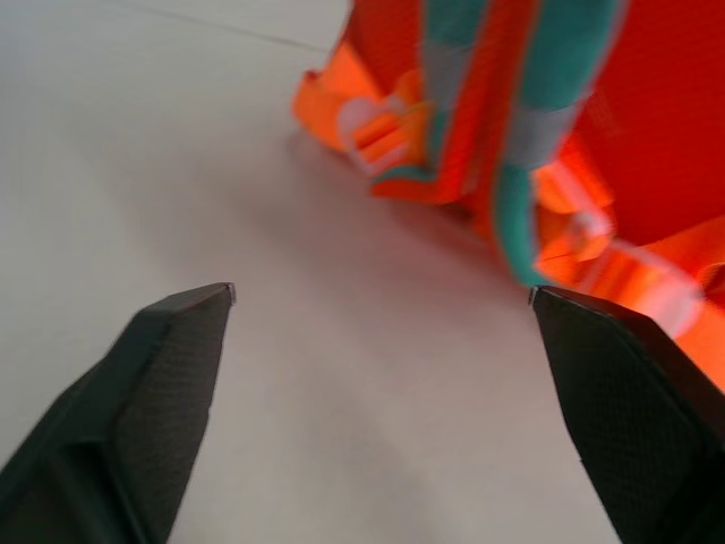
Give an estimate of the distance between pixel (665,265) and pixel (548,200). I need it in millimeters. 55 mm
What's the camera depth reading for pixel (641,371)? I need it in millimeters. 64 mm
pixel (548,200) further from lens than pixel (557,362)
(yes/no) yes
